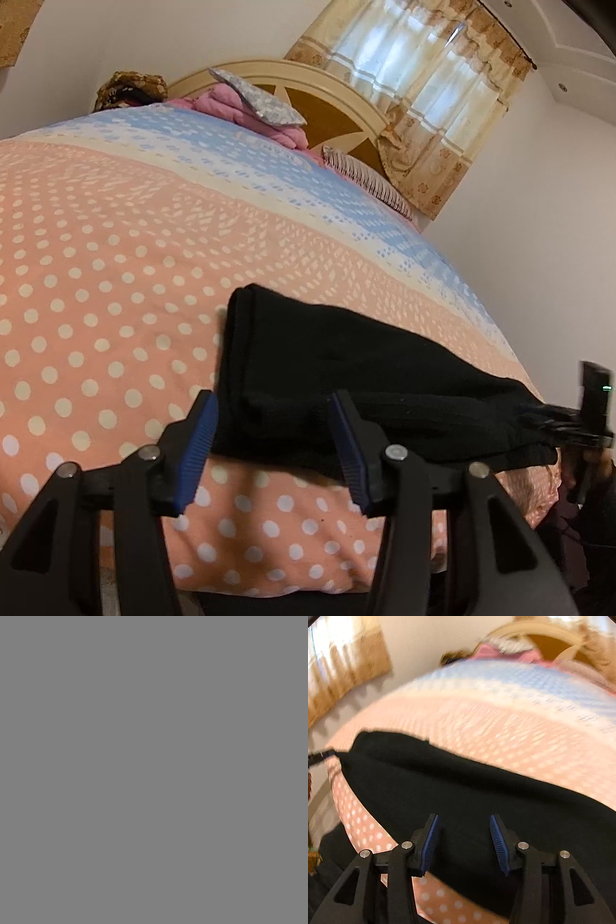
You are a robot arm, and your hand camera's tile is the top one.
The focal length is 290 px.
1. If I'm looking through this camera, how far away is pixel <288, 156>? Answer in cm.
99.6 cm.
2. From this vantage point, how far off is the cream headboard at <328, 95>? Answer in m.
1.462 m.
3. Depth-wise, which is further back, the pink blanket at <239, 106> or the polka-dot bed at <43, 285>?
The pink blanket.
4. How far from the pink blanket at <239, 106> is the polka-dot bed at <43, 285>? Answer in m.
1.309 m.
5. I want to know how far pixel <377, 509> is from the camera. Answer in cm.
6.3 cm.
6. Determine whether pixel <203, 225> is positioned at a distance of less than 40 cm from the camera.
Yes.
